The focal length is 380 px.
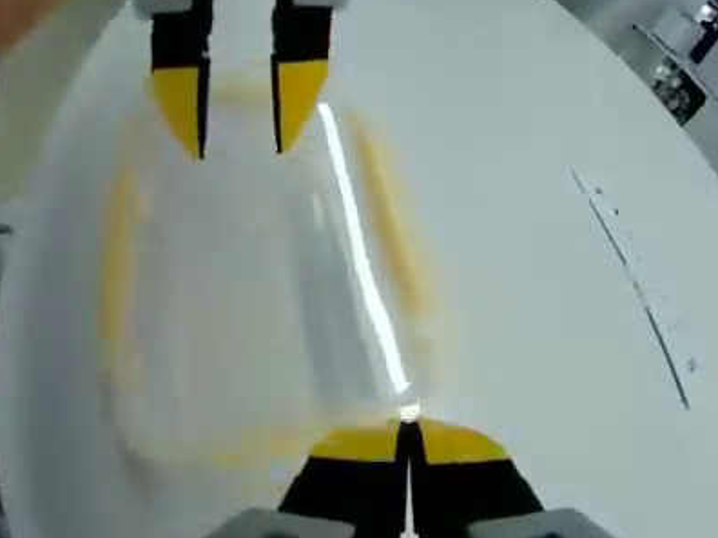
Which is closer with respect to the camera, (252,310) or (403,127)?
(252,310)

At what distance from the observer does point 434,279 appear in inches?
10.75

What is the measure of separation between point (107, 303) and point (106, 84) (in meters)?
0.257

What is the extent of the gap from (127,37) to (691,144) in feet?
3.697

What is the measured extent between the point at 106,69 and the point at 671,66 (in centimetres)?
394.8

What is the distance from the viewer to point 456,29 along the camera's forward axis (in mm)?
523

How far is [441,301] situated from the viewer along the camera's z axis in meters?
0.265

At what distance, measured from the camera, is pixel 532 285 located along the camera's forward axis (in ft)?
0.952

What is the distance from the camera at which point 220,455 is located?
18.6 centimetres

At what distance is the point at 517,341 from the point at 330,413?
145 millimetres

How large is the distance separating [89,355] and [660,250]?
0.569 meters

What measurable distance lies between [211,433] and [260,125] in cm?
24.9

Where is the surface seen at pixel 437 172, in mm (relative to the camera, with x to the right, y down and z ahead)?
(70, -86, 330)

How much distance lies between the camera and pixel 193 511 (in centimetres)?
16.6

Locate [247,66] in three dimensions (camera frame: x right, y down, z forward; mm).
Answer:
(-125, -213, 355)

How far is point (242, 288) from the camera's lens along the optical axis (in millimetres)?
239

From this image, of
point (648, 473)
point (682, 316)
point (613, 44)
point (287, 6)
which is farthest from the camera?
point (613, 44)

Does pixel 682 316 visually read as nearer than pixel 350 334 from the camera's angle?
No

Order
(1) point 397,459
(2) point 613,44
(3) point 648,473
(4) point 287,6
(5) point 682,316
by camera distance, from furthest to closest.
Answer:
(2) point 613,44 → (5) point 682,316 → (3) point 648,473 → (4) point 287,6 → (1) point 397,459

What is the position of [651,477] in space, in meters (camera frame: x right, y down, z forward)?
(0.239, 0.184, 0.217)

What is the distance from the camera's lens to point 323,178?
0.298m

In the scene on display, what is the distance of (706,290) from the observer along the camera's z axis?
353mm

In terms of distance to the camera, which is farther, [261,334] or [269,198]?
[269,198]
